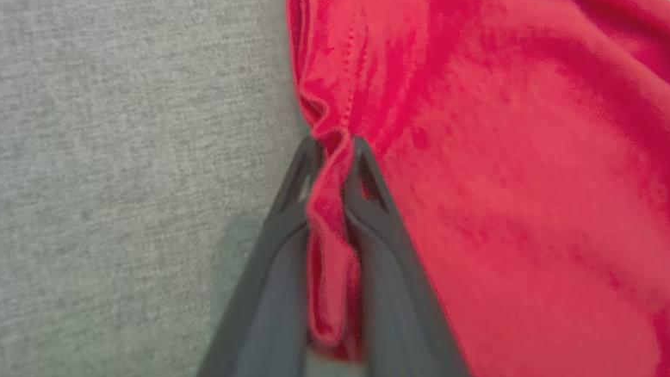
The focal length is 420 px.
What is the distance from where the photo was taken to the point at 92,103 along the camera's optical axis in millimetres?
104

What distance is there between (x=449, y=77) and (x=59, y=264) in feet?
0.368

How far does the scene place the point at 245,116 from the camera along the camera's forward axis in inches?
4.36

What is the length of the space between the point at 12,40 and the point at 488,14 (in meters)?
0.137

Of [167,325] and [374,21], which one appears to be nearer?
[167,325]

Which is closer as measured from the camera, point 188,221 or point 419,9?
point 188,221

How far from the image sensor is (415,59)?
0.401ft

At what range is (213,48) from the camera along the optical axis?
0.112m

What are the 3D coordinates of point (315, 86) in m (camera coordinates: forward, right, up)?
(0.105, -0.005, 0.026)

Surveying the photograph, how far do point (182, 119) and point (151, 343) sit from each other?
0.054 metres

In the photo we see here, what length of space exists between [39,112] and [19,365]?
58mm

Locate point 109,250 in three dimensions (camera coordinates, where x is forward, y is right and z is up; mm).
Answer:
(100, -53, -14)

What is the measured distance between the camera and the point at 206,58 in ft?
0.365

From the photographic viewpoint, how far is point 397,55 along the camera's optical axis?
0.396ft

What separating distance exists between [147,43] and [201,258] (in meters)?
0.060

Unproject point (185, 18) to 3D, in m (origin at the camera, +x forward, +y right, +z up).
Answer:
(0.112, -0.042, 0.048)

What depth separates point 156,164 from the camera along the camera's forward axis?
10.5 cm

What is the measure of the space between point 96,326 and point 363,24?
0.336 feet

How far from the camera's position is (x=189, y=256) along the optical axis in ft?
0.339

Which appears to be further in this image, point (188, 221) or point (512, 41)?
point (512, 41)

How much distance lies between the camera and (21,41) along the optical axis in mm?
102
